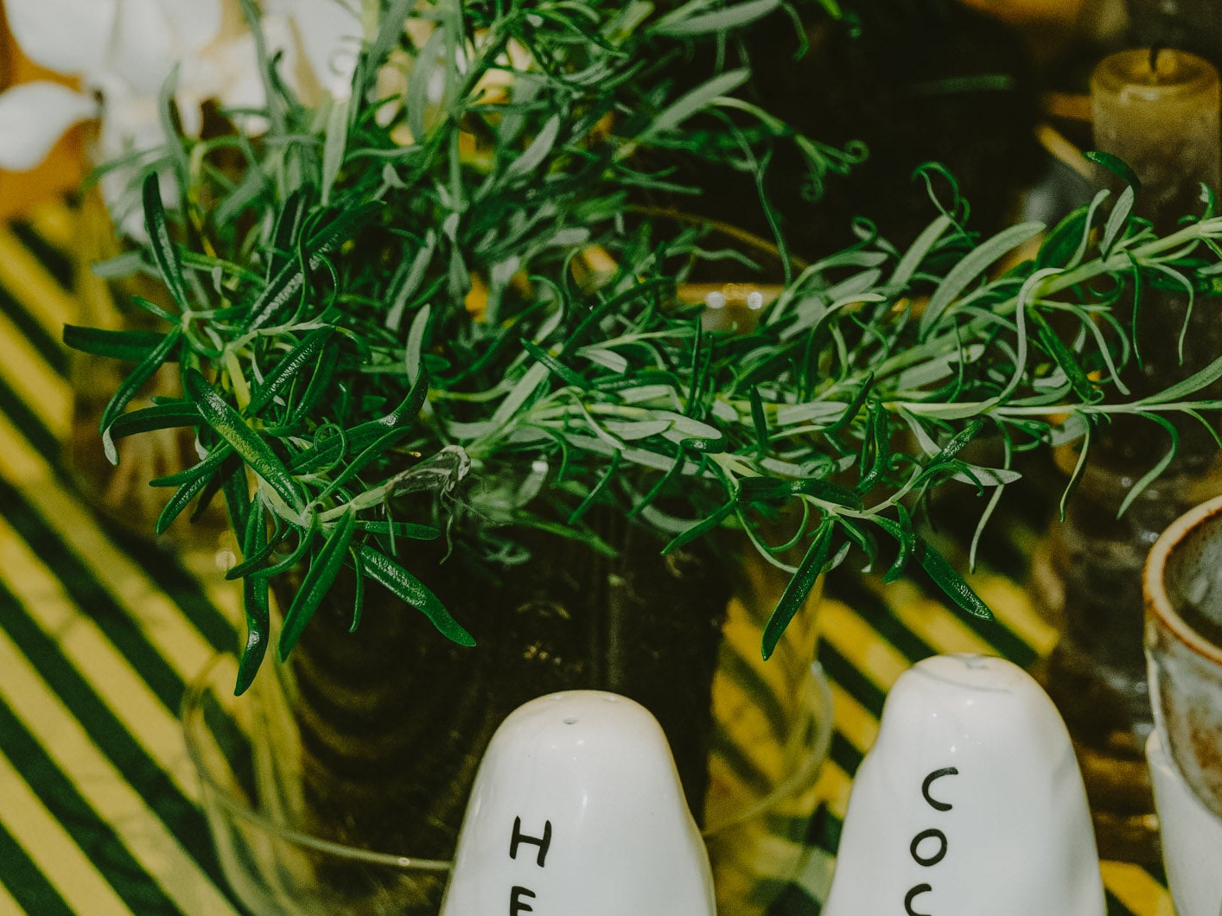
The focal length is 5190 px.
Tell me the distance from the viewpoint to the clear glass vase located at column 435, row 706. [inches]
Maybe 40.1 in.
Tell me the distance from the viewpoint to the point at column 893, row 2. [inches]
Maybe 46.4 in.
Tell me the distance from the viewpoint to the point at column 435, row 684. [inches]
Maybe 40.0 in.
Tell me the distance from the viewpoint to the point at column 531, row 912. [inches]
Maybe 37.5 in.
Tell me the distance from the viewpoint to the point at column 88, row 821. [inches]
Maybe 44.0 in.
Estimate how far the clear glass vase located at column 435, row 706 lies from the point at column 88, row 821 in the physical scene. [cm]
12.9 cm or so.
